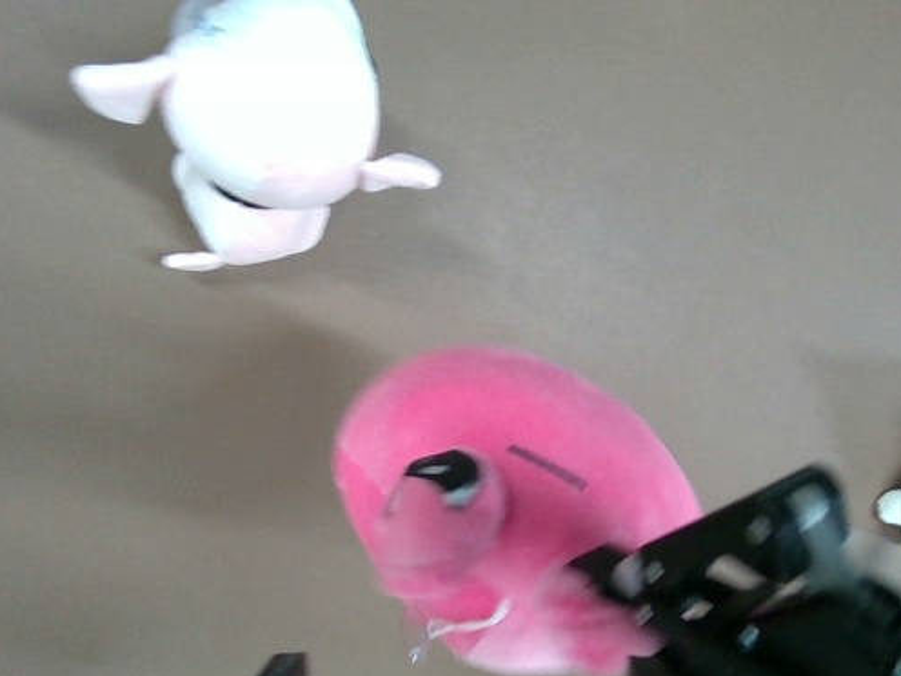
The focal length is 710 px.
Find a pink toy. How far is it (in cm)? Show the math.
Location: (487, 464)
Endpoints: (462, 658), (552, 366)
Span in pixels = √((552 - 462)² + (658 - 366)²) = 306 px
Actual span ≈ 11.0 cm
Depth = focal length · actual span / span in pixels = 710 · 11.0 / 306 = 25.5 cm
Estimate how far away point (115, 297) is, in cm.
46.1
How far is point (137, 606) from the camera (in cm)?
52.3
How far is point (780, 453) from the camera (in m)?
0.706
